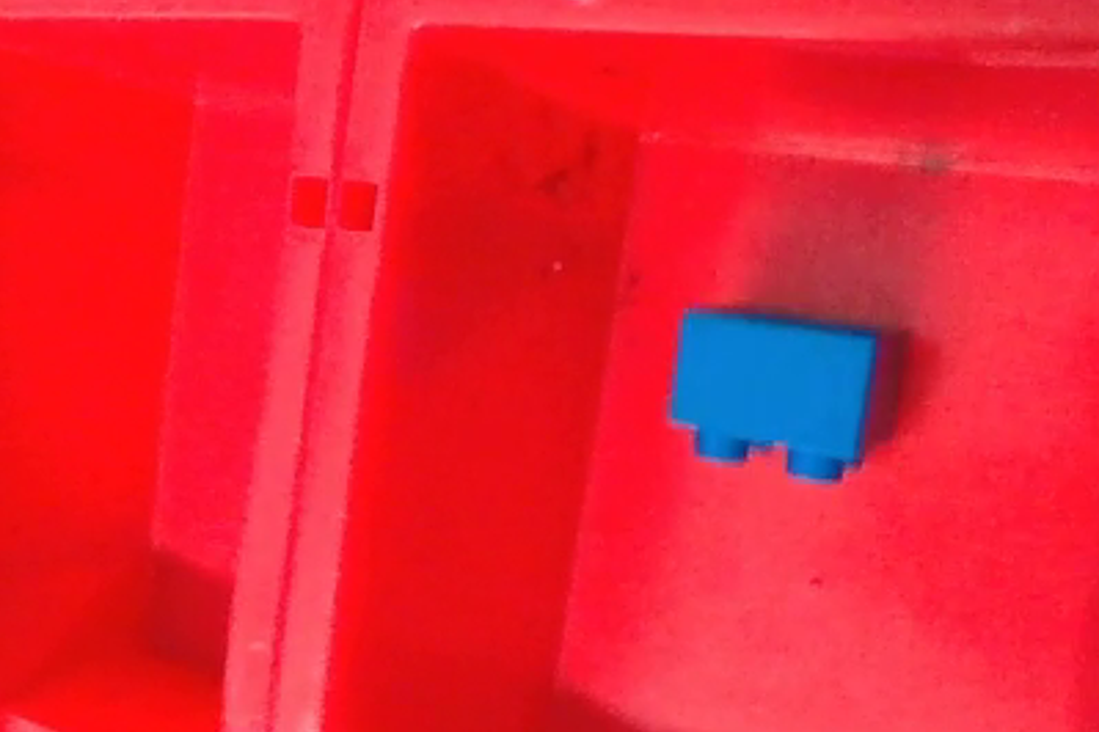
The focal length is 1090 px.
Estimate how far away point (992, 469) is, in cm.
18.4
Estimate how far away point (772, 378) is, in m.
0.178
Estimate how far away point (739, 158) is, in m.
0.202
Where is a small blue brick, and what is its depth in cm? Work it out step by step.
Pixel: (761, 383)
Edges: (677, 381), (879, 410)
Apparent size = √((879 - 677)² + (410 - 381)²) = 204 px
Physical size ≈ 3.3 cm
Distance from the camera = focal length · physical size / apparent size = 1090 · 3.3 / 204 = 17.6 cm
